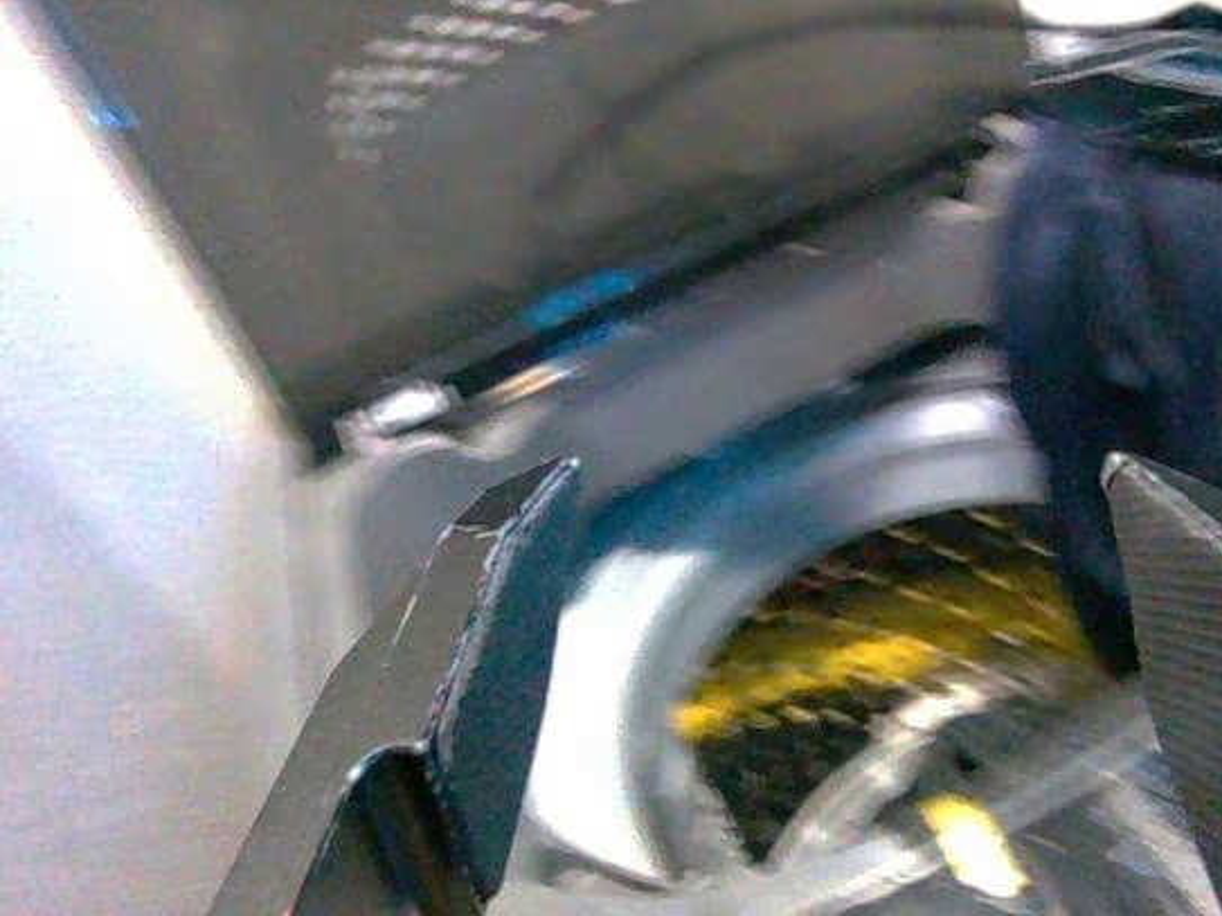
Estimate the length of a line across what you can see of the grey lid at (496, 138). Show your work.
True span ≈ 38.8 cm
Edges: (129, 138), (953, 138)
Apparent span = 953 - 129 = 824 px
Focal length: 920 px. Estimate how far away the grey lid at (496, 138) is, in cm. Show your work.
Depth = focal length * true span / apparent span = 920 * 38.8 / 824 = 43.3 cm
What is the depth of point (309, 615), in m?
0.319
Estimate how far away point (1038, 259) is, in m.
0.479
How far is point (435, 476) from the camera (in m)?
0.401
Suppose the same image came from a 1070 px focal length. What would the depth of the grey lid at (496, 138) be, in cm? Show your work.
Depth = focal length * true span / apparent span = 1070 * 38.8 / 824 = 50.4 cm
